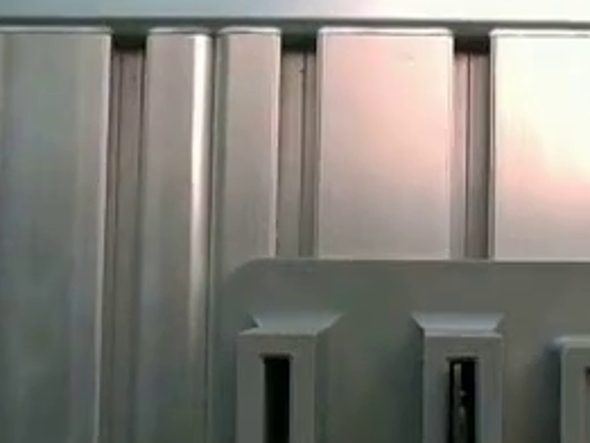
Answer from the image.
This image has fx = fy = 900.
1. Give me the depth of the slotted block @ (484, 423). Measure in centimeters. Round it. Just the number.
17
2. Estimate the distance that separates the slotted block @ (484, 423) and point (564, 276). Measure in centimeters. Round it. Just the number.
4
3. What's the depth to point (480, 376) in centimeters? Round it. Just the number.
17
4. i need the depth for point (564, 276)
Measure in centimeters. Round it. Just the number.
19
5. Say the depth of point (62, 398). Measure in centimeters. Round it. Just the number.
21
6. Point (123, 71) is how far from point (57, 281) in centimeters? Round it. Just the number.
5
